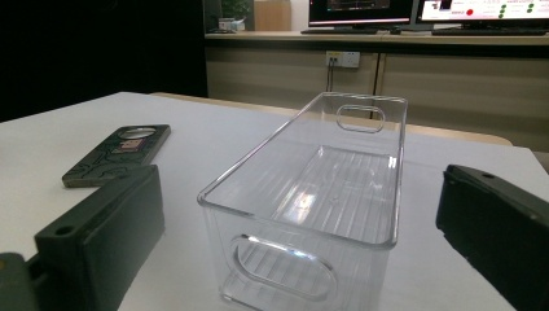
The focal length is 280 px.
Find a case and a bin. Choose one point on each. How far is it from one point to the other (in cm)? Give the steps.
Case: pixel (118, 154), depth ≈ 34.0 cm
Bin: pixel (311, 195), depth ≈ 27.7 cm
Gap across the image ≈ 22.9 cm
Depth gap = 34.0 - 27.7 = 6.3 cm
Distance = √(gap across the image² + depth gap²) = √(22.9² + 6.3²) = 23.8 cm
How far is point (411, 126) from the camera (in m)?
0.493
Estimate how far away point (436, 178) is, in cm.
29.9
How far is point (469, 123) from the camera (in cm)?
134.7
